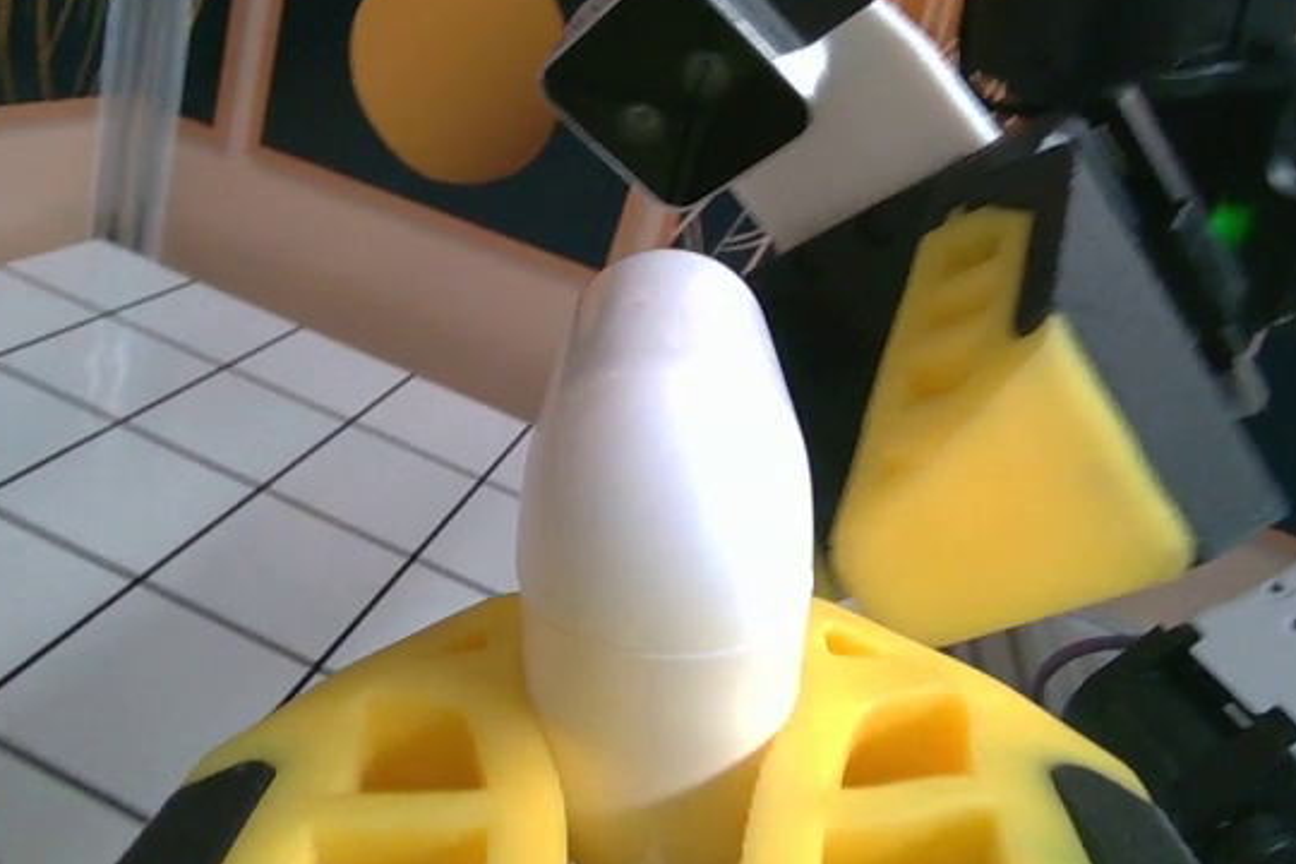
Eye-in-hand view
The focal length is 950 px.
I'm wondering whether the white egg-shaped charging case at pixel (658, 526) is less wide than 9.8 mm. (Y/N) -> N.
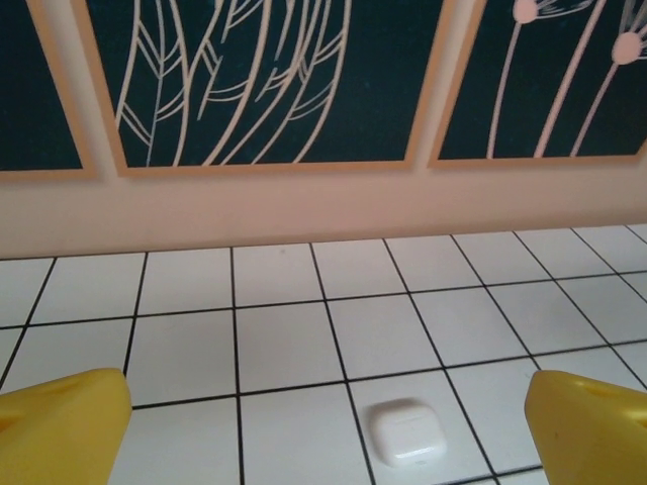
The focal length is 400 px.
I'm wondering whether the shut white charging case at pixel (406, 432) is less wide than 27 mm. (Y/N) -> N.
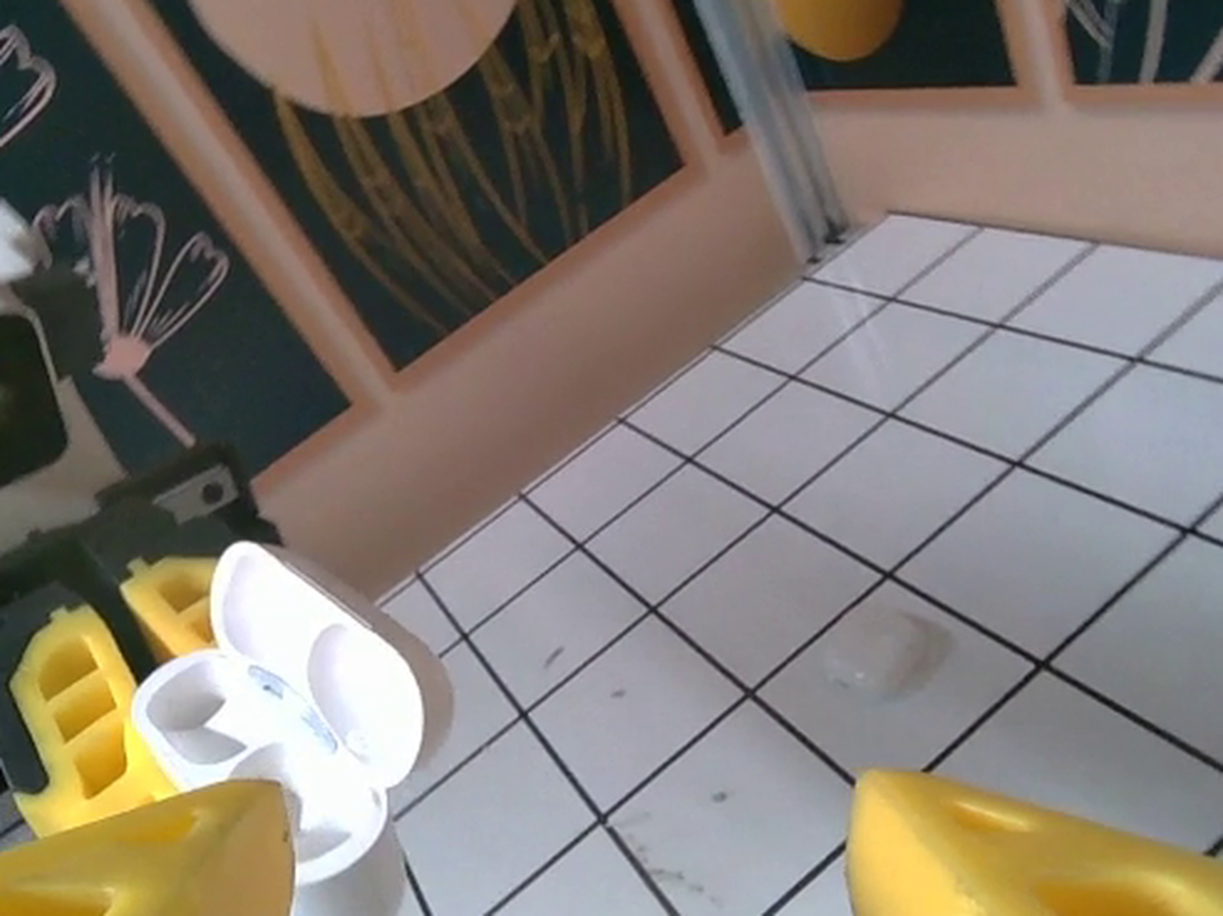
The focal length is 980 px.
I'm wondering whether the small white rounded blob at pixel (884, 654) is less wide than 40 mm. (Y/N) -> N.
